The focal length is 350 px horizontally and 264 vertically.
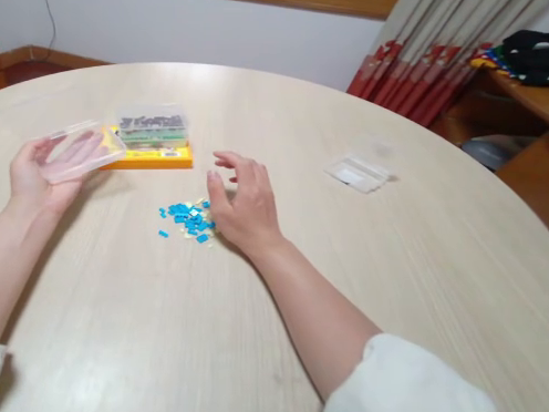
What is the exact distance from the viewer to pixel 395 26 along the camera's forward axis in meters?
1.483

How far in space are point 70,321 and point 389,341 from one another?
243mm

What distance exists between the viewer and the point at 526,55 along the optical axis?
1.313 metres

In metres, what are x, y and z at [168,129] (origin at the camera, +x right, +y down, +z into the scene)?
(-0.138, -0.133, 0.452)

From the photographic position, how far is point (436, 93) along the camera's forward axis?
179.2 cm

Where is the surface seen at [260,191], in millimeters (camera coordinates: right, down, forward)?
(-15, -19, 362)

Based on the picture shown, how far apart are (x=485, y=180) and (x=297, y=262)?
39.6 cm

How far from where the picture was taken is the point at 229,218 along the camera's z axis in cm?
36.0

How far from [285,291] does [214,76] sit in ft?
2.006

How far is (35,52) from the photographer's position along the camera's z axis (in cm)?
184.9

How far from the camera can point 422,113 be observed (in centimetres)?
189.4

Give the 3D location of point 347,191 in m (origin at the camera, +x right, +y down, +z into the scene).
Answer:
(0.090, -0.030, 0.524)

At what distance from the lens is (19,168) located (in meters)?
0.295

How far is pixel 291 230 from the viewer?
17.67 inches

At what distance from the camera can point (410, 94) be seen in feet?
5.845

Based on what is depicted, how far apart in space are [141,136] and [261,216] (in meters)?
0.213
